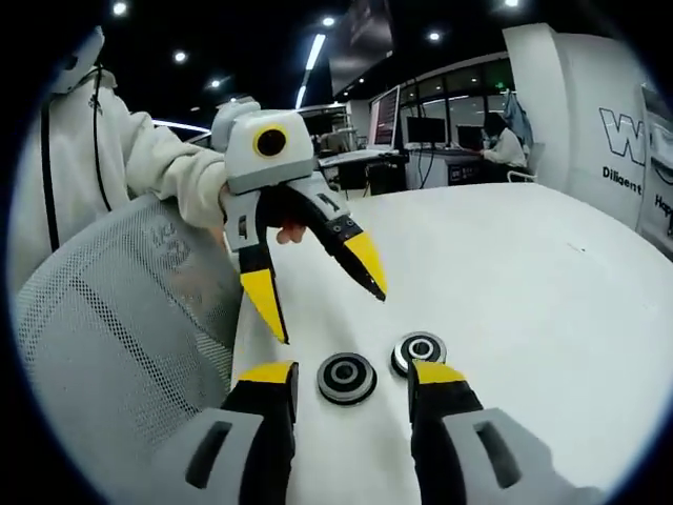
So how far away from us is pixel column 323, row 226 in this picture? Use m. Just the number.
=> 0.16
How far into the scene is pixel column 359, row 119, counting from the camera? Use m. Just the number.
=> 4.02
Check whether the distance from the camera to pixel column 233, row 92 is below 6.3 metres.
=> yes
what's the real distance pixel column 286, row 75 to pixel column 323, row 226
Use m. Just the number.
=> 4.72
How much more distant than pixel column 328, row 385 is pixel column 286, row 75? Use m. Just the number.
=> 2.96
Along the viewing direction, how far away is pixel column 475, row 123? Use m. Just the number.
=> 2.68
